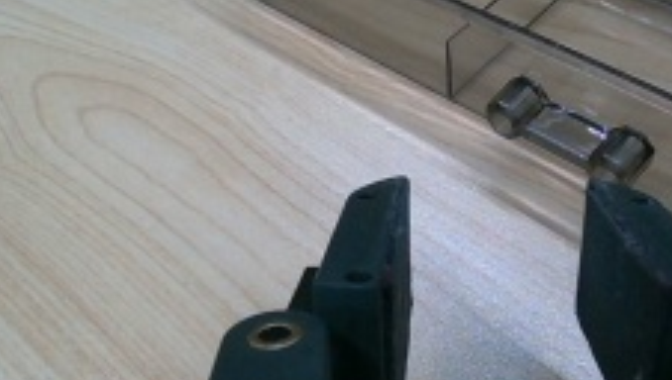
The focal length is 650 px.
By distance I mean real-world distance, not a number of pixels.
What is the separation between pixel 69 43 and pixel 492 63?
0.414 ft

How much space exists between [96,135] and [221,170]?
0.04 m

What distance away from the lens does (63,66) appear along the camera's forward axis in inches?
7.67

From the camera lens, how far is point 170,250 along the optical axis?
0.15 metres

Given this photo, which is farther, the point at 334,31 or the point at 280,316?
the point at 334,31

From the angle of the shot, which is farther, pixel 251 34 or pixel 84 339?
pixel 251 34

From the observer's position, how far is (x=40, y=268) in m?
0.15

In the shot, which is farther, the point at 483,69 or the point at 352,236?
the point at 483,69

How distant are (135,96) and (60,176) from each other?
2.9cm

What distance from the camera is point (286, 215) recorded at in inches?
5.81

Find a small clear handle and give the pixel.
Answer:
(569, 132)

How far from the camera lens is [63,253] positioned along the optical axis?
0.15m

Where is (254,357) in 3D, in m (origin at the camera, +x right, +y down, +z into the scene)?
(-0.008, 0.017, 0.067)

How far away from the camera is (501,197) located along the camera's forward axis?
14.1 centimetres

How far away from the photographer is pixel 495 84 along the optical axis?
14.5 cm

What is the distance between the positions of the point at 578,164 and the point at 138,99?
0.12 m

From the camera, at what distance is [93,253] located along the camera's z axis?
14.9 cm

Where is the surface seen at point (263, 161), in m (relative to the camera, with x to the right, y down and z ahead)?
(-0.017, -0.007, 0.160)
